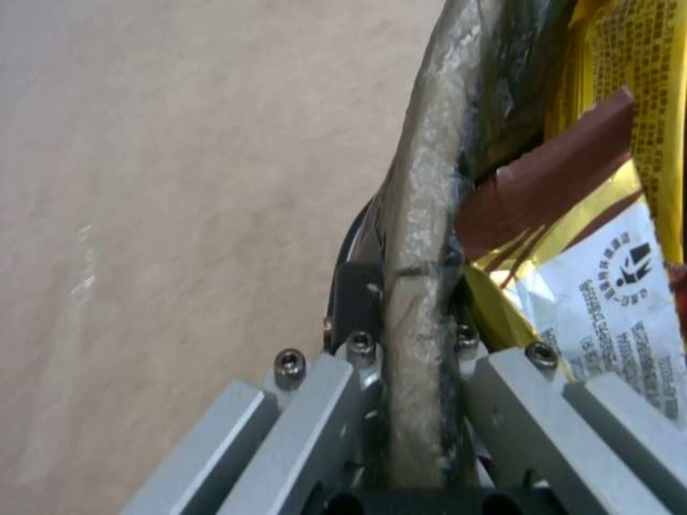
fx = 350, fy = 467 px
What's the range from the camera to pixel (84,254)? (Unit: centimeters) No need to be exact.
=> about 55cm
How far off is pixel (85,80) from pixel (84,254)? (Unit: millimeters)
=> about 358mm
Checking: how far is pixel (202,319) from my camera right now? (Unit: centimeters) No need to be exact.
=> about 48cm
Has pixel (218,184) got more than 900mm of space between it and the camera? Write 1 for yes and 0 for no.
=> 0
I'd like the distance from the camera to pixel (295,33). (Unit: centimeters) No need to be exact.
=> about 72cm
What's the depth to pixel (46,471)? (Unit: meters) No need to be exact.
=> about 0.42m
